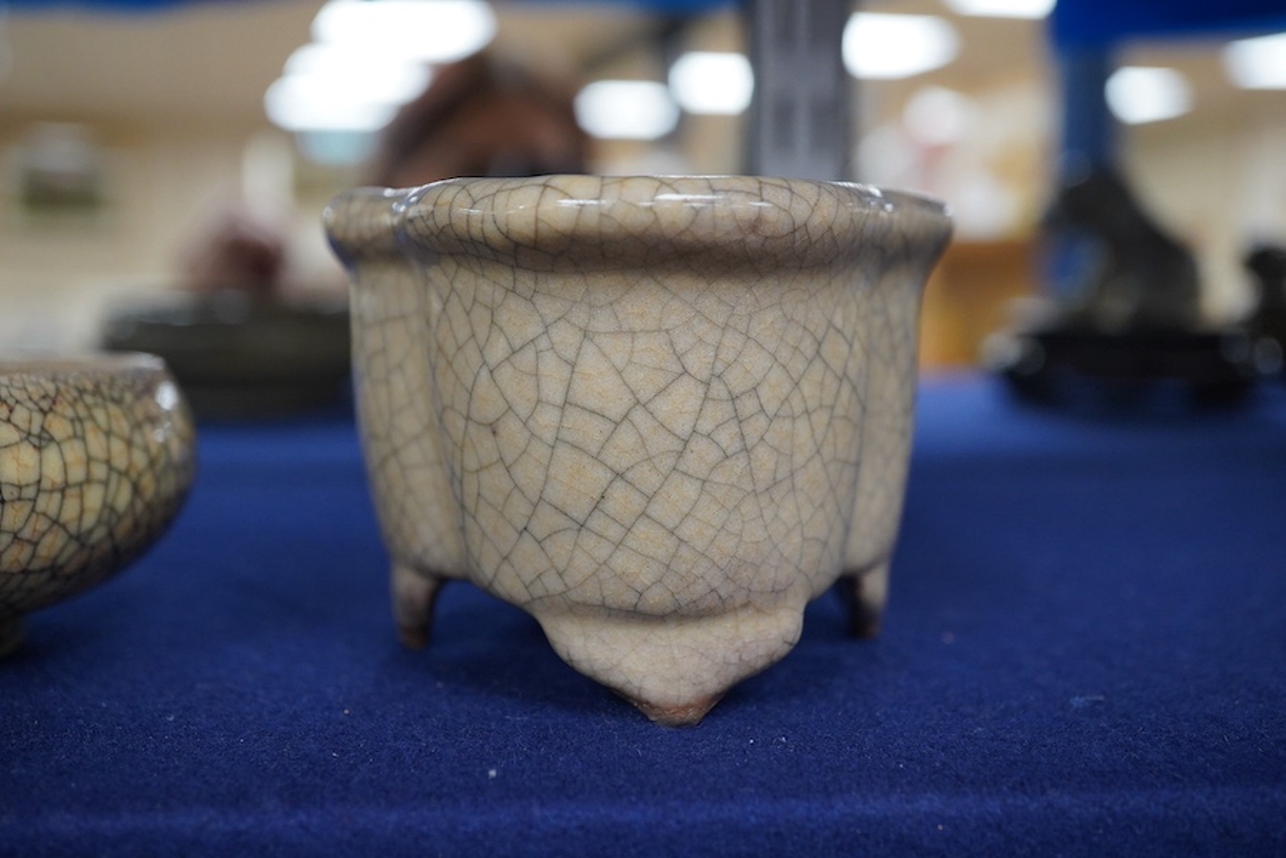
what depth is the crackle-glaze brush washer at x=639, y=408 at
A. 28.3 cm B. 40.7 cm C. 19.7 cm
A
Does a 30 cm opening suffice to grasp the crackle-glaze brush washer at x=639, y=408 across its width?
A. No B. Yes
B
